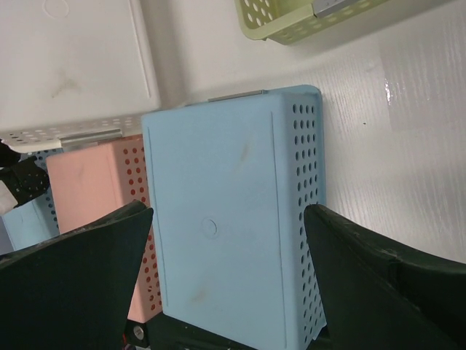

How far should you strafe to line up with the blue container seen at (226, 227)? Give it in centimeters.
Left 0.3 centimeters.
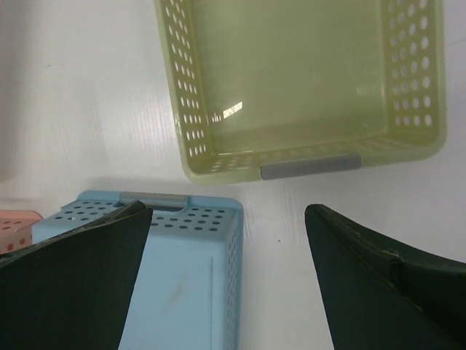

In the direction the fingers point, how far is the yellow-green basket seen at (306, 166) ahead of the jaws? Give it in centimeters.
About 7.4 centimeters.
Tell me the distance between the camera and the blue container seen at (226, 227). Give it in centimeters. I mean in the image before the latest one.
About 30.1 centimeters.
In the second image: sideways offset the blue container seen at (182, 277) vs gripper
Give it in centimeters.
Left 4.2 centimeters.
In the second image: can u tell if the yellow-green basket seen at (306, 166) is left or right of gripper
Right.
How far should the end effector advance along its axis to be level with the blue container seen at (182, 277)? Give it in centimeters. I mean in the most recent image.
About 1.3 centimeters.
